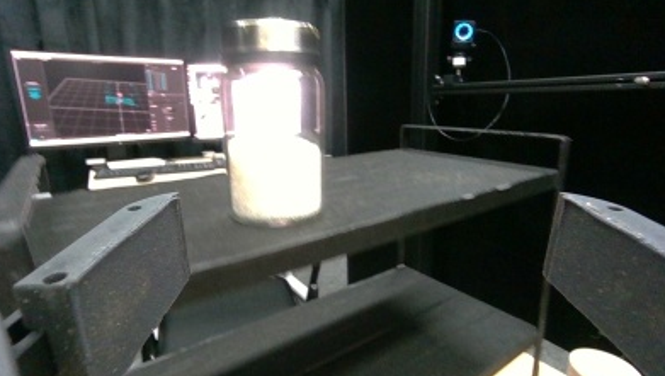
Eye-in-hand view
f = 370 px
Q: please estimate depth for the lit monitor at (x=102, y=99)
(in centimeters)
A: 164.5 cm
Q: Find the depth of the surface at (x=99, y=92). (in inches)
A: 64.3 in
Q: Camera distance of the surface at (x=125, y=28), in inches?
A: 71.7 in
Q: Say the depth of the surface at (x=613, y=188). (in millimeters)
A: 1011 mm
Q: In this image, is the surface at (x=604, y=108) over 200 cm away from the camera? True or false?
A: false
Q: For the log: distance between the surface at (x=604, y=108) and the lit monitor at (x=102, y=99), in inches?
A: 74.9 in
